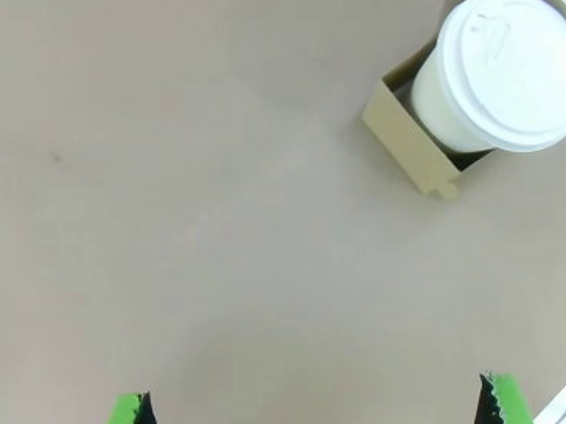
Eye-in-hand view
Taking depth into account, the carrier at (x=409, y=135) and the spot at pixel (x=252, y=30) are 16.1 centimeters apart.
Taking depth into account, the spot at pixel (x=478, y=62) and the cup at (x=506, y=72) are 1.8 centimeters apart.
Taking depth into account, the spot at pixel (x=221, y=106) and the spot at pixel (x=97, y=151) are 10.8 centimeters apart.
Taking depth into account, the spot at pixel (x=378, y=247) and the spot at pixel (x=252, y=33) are 20.6 centimeters apart.
